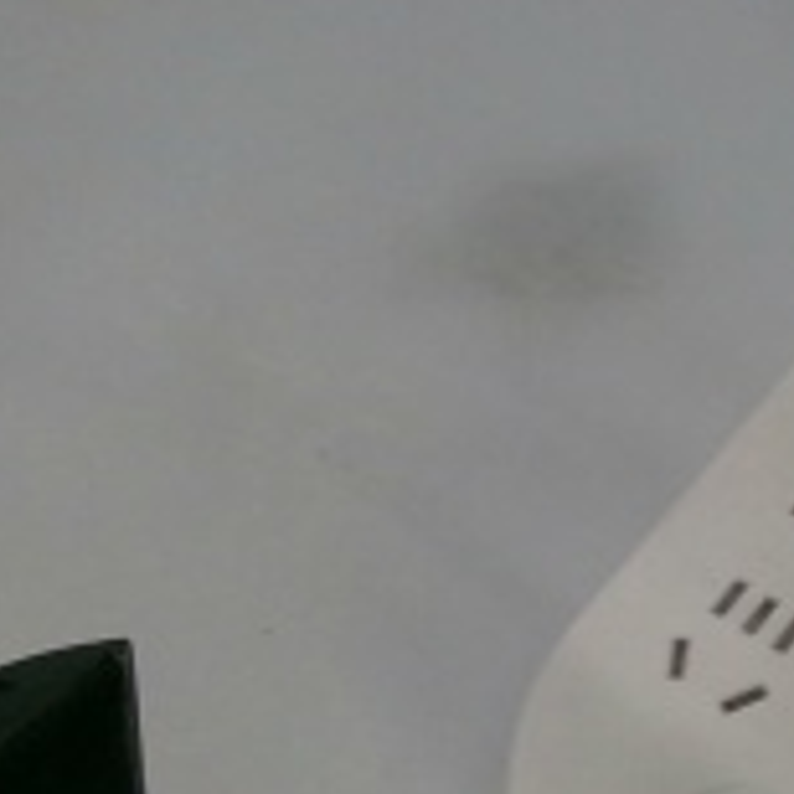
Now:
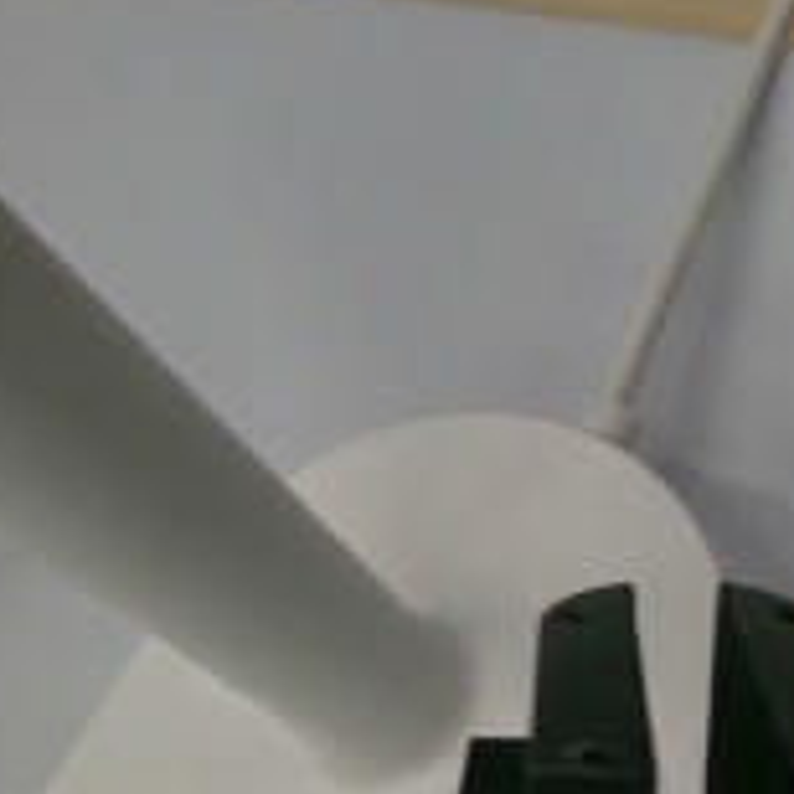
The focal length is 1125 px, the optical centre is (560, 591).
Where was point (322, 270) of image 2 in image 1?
out of view
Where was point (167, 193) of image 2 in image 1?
[699, 26]
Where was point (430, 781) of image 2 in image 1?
out of view
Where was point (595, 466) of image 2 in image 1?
out of view
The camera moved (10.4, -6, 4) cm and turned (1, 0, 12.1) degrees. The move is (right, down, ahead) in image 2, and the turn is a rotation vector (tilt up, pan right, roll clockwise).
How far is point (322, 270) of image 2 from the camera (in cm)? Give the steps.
In image 1: out of view, so can't triangulate
Depth ~ 24.7 cm
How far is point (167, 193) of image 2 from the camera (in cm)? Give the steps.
In image 1: (699, 26)
Lens distortion: small
Corrected for the turn = (699, 26) rotated by (-1, 0, -12.1) degrees = (579, 34)
Disparity in x = 579 - 167 = 412 px
Pixels from centre = 579 - 560 = 19 px
Depth = (focal length * move right - pixels from centre * move ahead) / disparity = (1125 * 10.4 - 19 * 4) / 412 = (11700 - 76) / 412 = 11624 / 412 = 28.2 cm
